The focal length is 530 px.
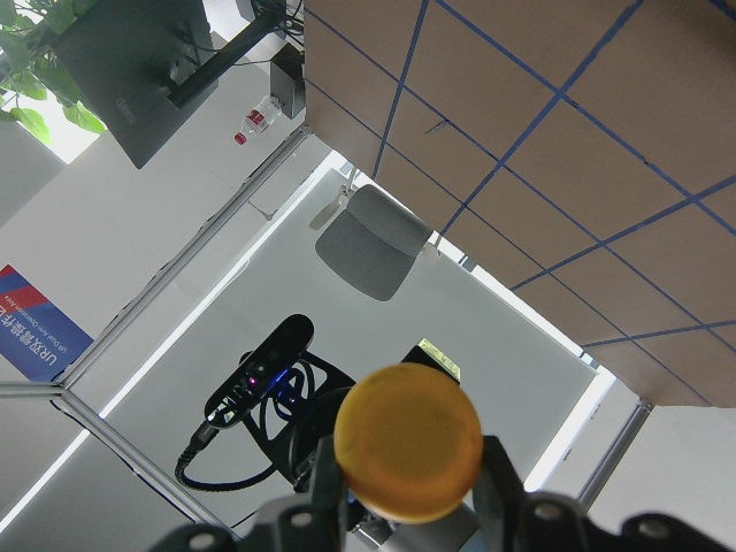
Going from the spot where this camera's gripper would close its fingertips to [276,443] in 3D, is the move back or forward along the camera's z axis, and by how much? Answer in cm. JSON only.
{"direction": "forward", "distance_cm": 17.7}

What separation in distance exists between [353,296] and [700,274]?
1.796 m

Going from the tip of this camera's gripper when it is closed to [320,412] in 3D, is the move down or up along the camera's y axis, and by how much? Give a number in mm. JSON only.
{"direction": "down", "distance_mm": 22}

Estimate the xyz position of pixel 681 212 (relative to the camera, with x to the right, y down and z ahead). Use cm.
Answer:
(46.0, -9.5, 79.0)

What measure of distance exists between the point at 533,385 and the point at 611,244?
5.739 feet

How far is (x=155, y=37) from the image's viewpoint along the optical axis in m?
1.063

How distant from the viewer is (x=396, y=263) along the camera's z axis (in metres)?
2.418

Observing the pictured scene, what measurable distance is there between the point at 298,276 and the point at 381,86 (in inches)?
62.20

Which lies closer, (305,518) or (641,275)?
(305,518)

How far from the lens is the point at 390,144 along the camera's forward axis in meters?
1.219

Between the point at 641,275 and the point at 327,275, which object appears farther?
the point at 327,275

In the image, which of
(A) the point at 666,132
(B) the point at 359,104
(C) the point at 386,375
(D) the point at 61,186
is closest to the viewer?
(C) the point at 386,375

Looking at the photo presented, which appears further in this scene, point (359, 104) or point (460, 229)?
point (460, 229)

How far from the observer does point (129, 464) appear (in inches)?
53.89

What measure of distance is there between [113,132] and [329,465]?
119.4 cm

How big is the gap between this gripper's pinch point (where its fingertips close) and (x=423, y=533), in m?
0.279

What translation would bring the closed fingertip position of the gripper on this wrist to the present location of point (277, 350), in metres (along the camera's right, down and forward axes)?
(-0.071, -0.010, 0.183)

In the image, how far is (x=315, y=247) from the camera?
2421 mm

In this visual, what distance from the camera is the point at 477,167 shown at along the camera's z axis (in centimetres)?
106.0

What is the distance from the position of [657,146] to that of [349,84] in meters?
0.635

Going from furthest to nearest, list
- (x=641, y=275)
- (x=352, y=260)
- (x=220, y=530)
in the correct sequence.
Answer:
(x=352, y=260) > (x=641, y=275) > (x=220, y=530)

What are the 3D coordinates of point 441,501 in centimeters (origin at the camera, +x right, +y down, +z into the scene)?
(1.9, 6.1, 14.4)

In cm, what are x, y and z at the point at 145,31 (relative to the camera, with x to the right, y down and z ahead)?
(-43.4, -47.2, 102.9)

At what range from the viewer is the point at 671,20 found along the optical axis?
0.568 meters

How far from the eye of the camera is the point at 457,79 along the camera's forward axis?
2.900 ft

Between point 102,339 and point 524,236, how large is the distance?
3.224 feet

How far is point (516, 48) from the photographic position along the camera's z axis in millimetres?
744
